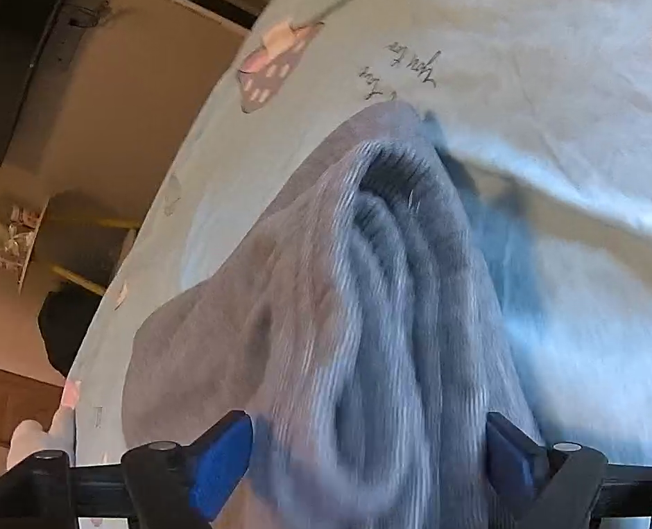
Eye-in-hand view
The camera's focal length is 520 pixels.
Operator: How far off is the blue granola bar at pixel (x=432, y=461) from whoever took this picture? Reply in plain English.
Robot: I can't answer that: there isn't a blue granola bar in the photo.
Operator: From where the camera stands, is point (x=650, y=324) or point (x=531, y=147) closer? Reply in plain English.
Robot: The nearer to the camera, of point (x=650, y=324) and point (x=531, y=147), is point (x=650, y=324).
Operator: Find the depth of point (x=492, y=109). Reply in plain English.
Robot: The distance between the lens and point (x=492, y=109) is 22.9 cm.
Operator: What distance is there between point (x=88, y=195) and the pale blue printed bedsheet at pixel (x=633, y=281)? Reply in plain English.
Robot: Taking depth into account, point (x=88, y=195) and the pale blue printed bedsheet at pixel (x=633, y=281) are 230.5 cm apart.
